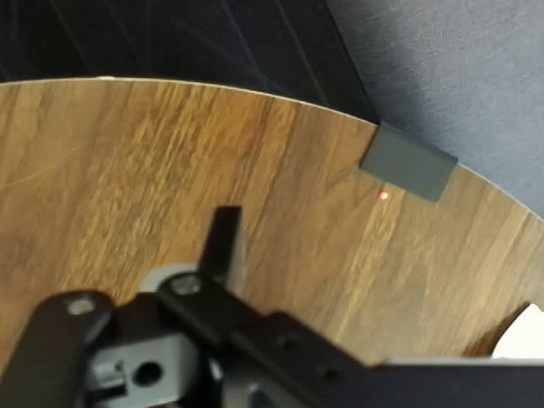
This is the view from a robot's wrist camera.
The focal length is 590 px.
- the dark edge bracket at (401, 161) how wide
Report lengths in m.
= 0.026
